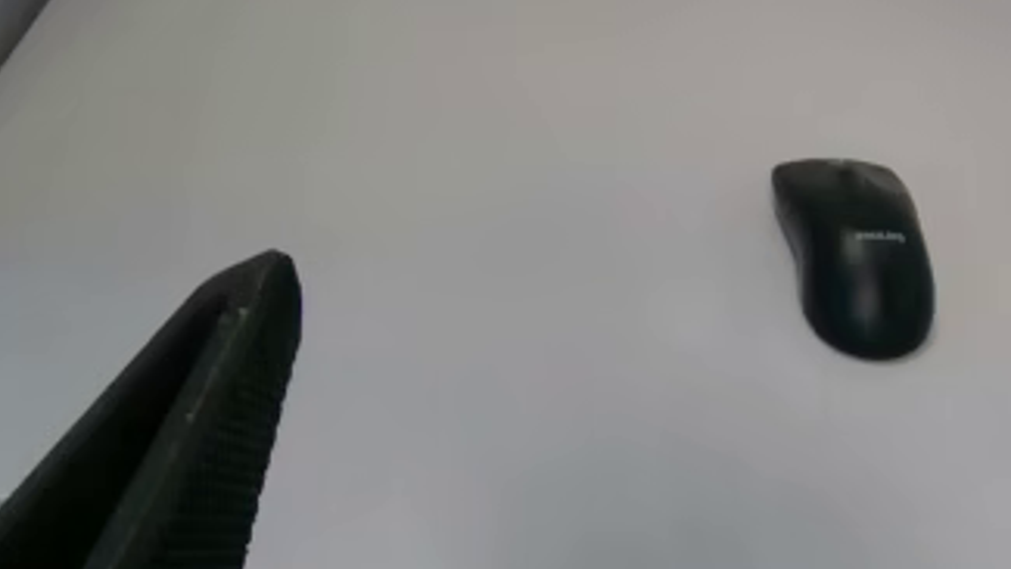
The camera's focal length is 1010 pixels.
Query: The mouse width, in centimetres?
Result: 5.1 cm
